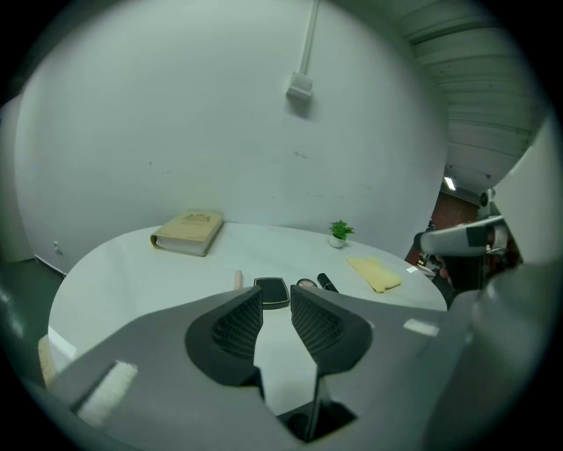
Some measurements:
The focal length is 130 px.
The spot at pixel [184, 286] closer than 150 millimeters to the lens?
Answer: no
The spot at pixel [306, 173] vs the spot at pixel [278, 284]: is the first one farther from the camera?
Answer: yes
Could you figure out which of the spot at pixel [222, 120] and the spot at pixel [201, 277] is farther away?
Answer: the spot at pixel [222, 120]
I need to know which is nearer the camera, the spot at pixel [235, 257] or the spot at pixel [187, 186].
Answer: the spot at pixel [235, 257]
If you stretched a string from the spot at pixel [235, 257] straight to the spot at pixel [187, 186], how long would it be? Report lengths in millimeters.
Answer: 342 millimeters
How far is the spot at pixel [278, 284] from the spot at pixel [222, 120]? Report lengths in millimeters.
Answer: 547 millimeters
